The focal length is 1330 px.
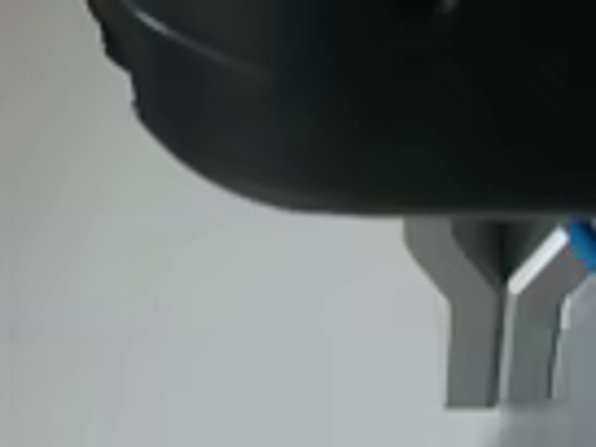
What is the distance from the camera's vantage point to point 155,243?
0.993 ft

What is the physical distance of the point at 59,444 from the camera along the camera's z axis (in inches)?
11.21

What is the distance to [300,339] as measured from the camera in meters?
0.27

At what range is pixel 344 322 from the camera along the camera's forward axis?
0.872 feet

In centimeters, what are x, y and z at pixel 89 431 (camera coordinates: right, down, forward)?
(-4.4, 4.4, 28.2)

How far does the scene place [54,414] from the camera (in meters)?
0.29

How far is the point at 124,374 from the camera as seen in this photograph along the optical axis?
0.939ft

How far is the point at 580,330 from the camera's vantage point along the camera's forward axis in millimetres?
237

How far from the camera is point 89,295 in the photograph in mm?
303

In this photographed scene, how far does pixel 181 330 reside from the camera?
0.936 ft
